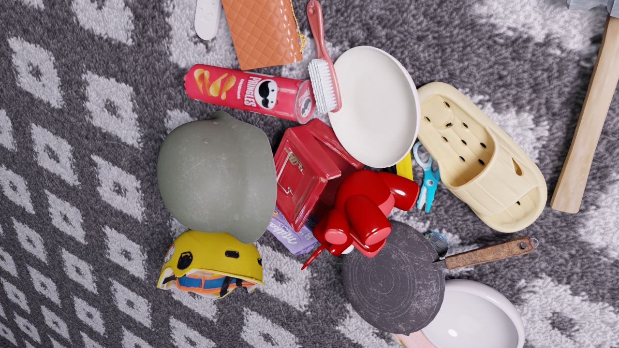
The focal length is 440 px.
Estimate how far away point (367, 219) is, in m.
0.67
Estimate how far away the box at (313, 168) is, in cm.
78.0
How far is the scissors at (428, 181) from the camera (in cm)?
71.3
